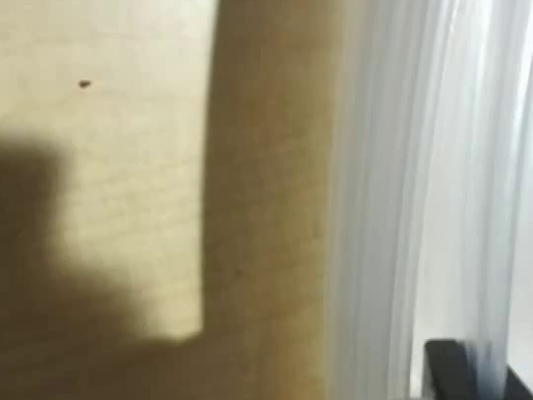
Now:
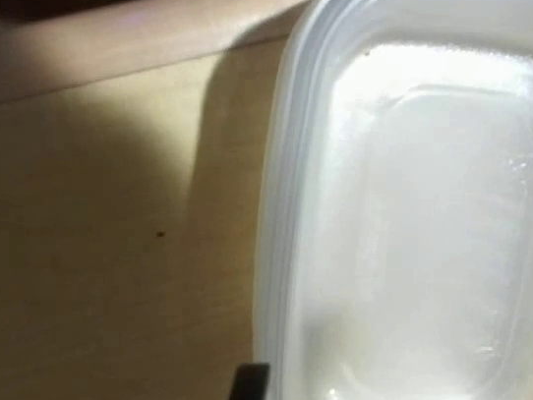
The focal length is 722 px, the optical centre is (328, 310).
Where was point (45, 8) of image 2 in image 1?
out of view
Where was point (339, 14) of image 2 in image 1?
out of view
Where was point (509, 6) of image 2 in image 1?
out of view
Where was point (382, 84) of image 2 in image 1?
out of view
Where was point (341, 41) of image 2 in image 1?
out of view
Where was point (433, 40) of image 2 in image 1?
out of view
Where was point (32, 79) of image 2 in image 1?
out of view
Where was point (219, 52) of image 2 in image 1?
out of view
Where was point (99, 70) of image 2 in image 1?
out of view
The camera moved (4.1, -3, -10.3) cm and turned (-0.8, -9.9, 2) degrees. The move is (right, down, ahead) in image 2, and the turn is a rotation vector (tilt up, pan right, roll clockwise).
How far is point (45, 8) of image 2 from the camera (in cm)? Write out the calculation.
In image 1: out of view, so can't triangulate
Depth by eye ≈ 94.8 cm
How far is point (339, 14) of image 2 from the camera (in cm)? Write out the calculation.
In image 1: out of view, so can't triangulate
Depth by eye ≈ 22.5 cm
